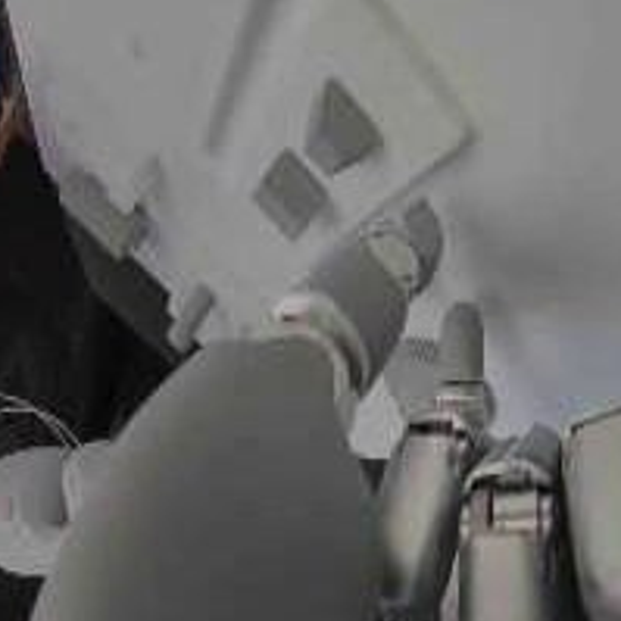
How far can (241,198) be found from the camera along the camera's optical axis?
0.200m

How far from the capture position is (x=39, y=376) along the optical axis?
1477 millimetres

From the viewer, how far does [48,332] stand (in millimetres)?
1521

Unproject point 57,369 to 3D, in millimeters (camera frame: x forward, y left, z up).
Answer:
(1523, 1004, -154)

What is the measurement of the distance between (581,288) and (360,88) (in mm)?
89

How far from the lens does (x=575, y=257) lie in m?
0.119

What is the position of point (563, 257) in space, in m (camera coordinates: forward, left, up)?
(0.122, -0.081, 0.016)

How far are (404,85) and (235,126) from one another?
92 millimetres

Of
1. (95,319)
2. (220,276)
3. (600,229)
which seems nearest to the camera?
(600,229)

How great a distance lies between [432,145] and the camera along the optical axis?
12.0cm

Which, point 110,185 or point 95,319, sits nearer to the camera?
point 110,185

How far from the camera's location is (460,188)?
13.2cm

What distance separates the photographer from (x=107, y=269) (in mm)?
546

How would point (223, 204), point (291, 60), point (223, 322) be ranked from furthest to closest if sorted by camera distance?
point (223, 322), point (223, 204), point (291, 60)

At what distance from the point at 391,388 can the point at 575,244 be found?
0.123 metres

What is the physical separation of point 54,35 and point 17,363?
1.595 m

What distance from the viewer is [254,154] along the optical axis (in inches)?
6.76

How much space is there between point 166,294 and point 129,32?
287mm

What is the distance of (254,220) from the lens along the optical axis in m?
0.210

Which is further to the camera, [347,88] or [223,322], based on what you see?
[223,322]

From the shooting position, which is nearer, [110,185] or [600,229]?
[600,229]

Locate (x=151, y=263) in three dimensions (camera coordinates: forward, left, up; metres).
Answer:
(0.371, 0.143, 0.036)

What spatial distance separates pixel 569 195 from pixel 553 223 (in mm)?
10
